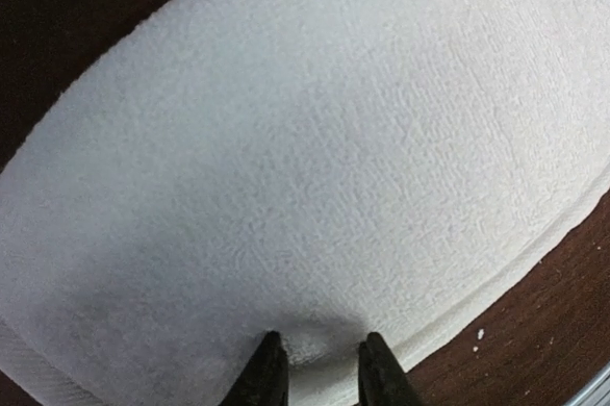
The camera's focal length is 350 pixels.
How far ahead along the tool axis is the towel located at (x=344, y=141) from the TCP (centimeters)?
1.7cm or so.

